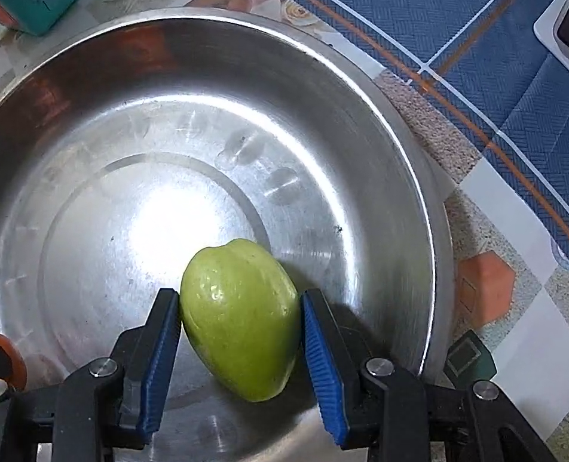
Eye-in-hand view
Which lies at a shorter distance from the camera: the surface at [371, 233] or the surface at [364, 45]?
The surface at [371, 233]

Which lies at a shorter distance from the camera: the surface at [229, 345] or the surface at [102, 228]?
The surface at [229, 345]

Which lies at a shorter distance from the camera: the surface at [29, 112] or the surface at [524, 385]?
The surface at [524, 385]

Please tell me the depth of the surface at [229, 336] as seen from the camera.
0.106 meters

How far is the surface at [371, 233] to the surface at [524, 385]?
0.101 meters

